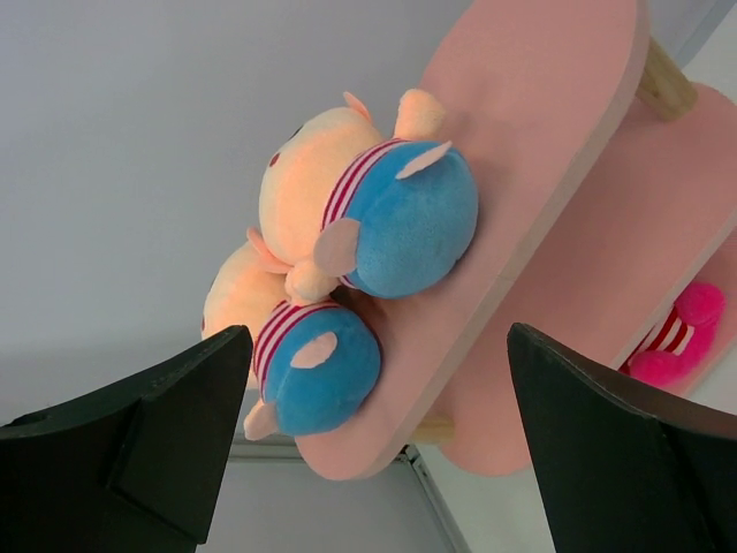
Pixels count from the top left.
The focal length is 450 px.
What's the distance to the point at (417, 304) from the camera position? Answer in centimetres. Digits only.
29.4
Say whether the point at (549, 166) sits closer to the lens than the point at (147, 81) does.
yep
What depth would a depth sensor at the camera report for the point at (533, 80)? Answer in centimetres. Digits only.
25.7
How much distance separates the camera from the point at (575, 505)? Answer in centimetres. Digits only.
9.7
Can you estimate how far the point at (549, 166) is from the point at (575, 505)? Answer in centimetres. Digits only.
18.1
